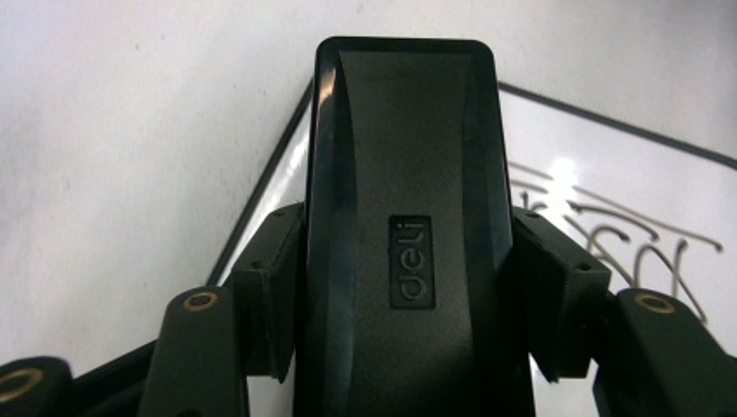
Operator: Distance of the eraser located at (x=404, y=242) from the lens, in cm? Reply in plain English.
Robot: The eraser located at (x=404, y=242) sits 7.8cm from the camera.
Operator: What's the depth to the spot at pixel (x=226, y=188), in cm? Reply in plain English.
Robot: The depth of the spot at pixel (x=226, y=188) is 12.4cm.
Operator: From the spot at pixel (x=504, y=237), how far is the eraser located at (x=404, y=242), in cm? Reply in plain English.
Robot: Measured point to point, the spot at pixel (x=504, y=237) and the eraser located at (x=404, y=242) are 2.1cm apart.
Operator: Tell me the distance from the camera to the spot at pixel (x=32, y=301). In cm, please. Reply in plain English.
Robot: The image puts the spot at pixel (x=32, y=301) at a depth of 11.2cm.
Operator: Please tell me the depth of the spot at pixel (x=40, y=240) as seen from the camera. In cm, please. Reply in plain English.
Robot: From the viewpoint of this photo, the spot at pixel (x=40, y=240) is 11.8cm away.
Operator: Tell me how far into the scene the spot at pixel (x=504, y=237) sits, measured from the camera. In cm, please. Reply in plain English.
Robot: Relative to the camera, the spot at pixel (x=504, y=237) sits at a depth of 7.9cm.
